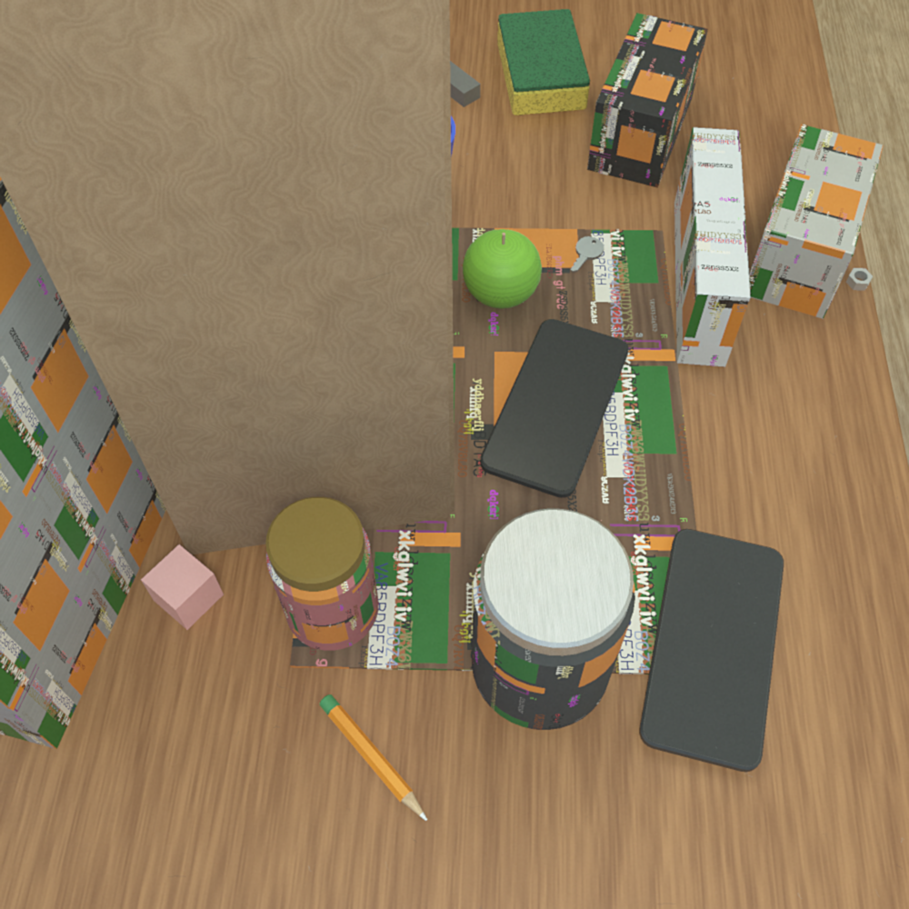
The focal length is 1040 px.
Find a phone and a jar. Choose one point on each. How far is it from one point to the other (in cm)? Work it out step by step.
Phone: pixel (714, 651), depth ≈ 66.3 cm
Jar: pixel (323, 573), depth ≈ 58.7 cm
Difference across the image ≈ 24.6 cm
Depth difference = 66.3 - 58.7 = 7.6 cm
Distance = sqrt(difference across the image^2 + depth difference^2) = sqrt(24.6^2 + 7.6^2) = 25.7 cm
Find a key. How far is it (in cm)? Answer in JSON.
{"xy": [587, 251], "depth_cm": 84.9}
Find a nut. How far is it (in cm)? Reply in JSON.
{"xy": [861, 275], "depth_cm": 83.7}
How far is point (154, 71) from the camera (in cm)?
38.9
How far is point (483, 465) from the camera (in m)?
0.738
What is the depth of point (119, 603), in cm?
68.7
